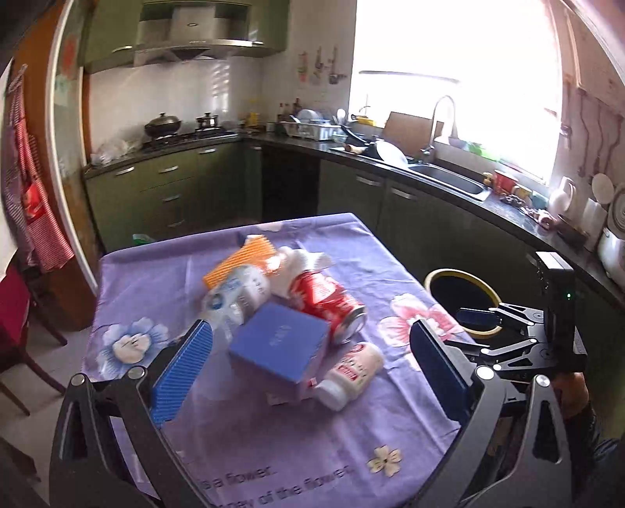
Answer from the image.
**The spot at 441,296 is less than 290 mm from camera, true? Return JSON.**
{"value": false}

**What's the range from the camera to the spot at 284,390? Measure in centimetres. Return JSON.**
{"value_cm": 19.8}

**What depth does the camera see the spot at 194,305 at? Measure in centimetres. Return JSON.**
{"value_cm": 36.5}

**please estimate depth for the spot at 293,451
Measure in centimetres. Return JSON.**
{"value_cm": 19.8}

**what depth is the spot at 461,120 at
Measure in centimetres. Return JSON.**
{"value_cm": 108.7}

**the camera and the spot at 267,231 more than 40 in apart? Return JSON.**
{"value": false}

